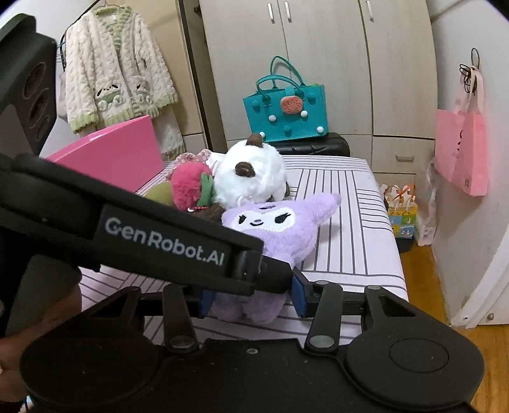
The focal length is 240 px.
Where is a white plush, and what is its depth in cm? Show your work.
Location: (234, 190)
Opposite edges: (214, 175), (284, 164)
Span in the image = √((284 − 214)² + (175 − 164)²) = 71 px
Real span ≈ 7.1 cm
Depth = focal length × real span ÷ span in the image = 240 × 7.1 ÷ 71 = 24.0 cm
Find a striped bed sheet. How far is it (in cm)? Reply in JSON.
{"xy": [356, 254], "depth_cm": 17.8}
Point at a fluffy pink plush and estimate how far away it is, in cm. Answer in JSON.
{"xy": [186, 177], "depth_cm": 20.8}
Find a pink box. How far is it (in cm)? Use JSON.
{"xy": [121, 155], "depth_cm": 32.0}
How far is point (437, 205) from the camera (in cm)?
84.9
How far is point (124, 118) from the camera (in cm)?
87.3
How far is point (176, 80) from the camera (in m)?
1.09
